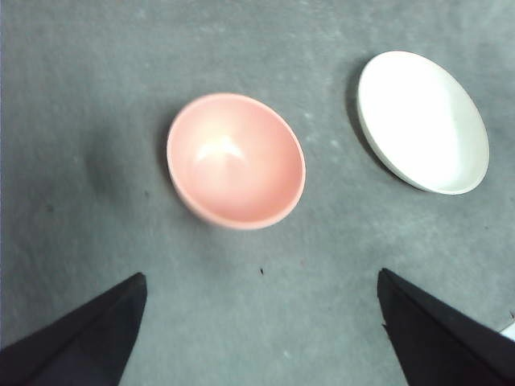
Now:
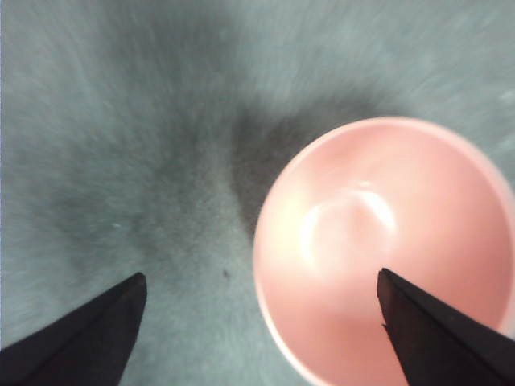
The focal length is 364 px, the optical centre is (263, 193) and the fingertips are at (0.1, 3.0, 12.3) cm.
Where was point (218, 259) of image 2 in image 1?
[141, 185]
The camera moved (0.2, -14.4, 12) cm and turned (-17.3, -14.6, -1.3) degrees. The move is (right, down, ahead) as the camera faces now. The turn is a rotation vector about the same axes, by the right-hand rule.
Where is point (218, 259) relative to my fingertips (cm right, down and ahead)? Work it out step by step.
In image 1: (141, 185)
Lens distortion: small
Corrected for the turn = (141, 185) rotated by (17.3, 14.6, 1.3) degrees = (236, 72)
Parallax in y = 72 - 259 = -187 px
Pixels from centre = 72 - 193 = -121 px
Depth = (focal length * move down - pixels from centre * move ahead) / parallax = (364 * (-14.4) - (-121) * 12) / (-187) = (-5241.6 - (-1452)) / (-187) = -3789.6 / (-187) = 20.3 cm
Right of the camera = (x - centre x) * depth / focal length = (218 - 263) * 20.3 / 364 = -2.5 cm
Down from the camera = (y - centre y) * depth / focal length = (259 - 193) * 20.3 / 364 = 3.7 cm
Offset = (right, down, depth) - fingertips = (-2.5, 3.7, 20.3) - (0.1, 3.0, 12.3) = (-2.6, 0.7, 8.0) cm
Between the fingers? no
